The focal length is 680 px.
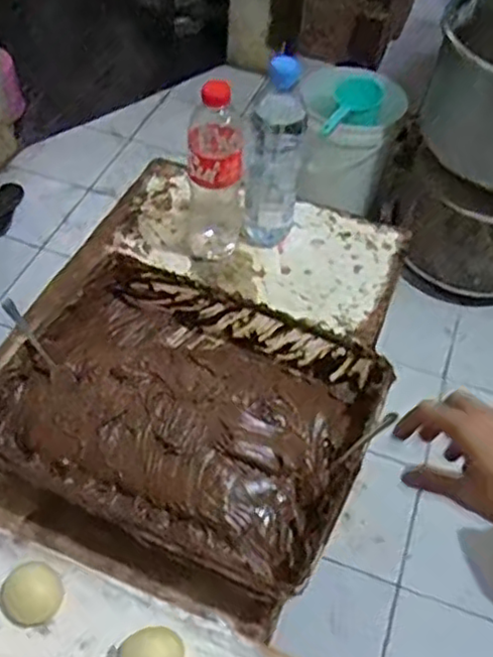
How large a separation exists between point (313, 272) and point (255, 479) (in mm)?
344

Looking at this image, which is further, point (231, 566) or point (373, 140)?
point (373, 140)

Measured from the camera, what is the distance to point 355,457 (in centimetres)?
63.4

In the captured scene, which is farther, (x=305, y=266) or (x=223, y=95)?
(x=305, y=266)

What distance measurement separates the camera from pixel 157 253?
35.48 inches

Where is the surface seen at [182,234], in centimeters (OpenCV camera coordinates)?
(-8.7, -12.8, 93.0)

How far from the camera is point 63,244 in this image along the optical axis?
7.069ft

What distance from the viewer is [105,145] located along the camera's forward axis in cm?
247.2

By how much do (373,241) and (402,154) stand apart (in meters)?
1.44

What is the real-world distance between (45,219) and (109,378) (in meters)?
1.65

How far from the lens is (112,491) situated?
649mm

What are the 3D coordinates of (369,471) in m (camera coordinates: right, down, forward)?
(0.113, 0.131, 0.615)

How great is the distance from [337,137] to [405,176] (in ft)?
0.90

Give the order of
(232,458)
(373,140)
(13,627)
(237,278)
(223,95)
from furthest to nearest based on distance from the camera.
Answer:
1. (373,140)
2. (237,278)
3. (223,95)
4. (232,458)
5. (13,627)

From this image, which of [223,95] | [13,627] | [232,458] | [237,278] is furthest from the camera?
[237,278]

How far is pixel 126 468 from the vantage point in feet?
2.17

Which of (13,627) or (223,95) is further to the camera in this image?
(223,95)

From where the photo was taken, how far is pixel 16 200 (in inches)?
89.17

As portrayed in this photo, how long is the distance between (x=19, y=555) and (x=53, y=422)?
0.14 metres

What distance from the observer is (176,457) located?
65.9 centimetres

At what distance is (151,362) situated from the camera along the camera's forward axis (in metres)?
0.73

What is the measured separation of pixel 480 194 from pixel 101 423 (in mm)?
1498

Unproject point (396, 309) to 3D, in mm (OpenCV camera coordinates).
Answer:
(200, -24, 906)
